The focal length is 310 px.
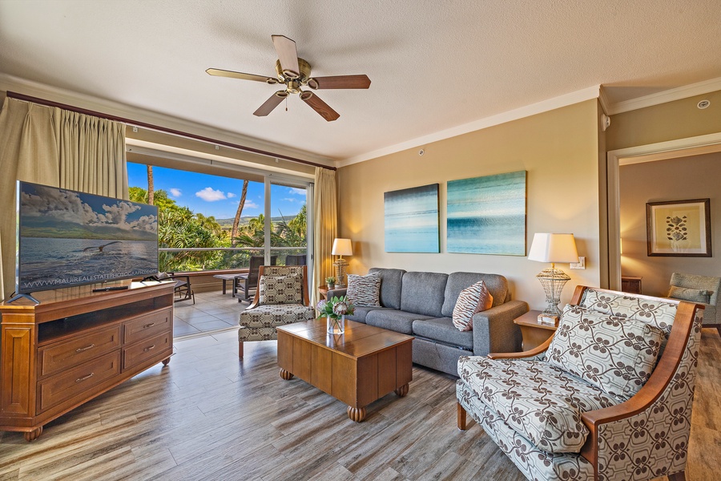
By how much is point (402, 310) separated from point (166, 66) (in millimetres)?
3411

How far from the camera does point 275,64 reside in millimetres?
2545

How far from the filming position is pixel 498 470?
1.70 m

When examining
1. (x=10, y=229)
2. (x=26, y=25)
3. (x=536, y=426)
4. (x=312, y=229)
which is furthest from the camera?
(x=312, y=229)

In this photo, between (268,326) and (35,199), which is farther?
(268,326)

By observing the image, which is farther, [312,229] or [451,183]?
[312,229]

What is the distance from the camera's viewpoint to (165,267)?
4.22 m

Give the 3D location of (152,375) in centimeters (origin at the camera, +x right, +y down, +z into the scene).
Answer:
(-198, 129, 292)

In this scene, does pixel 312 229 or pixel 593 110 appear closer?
pixel 593 110

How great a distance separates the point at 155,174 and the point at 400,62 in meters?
3.95

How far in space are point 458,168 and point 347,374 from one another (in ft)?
9.30

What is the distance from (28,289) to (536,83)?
4365mm

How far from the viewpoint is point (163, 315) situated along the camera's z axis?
3076 mm

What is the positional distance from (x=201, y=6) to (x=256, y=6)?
343mm

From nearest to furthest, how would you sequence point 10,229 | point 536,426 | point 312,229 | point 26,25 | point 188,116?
point 536,426
point 26,25
point 10,229
point 188,116
point 312,229

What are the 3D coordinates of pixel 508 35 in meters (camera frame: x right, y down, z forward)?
(1.05, -1.45, 2.17)

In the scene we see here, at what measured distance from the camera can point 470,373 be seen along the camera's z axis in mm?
1864

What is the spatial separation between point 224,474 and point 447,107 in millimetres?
3602

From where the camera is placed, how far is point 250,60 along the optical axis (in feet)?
8.16

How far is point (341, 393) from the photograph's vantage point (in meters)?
2.25

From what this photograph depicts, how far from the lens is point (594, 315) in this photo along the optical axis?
5.97 feet

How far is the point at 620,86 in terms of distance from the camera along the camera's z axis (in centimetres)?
283

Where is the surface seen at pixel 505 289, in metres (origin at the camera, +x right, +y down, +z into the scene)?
(1.55, 0.53, 3.28)
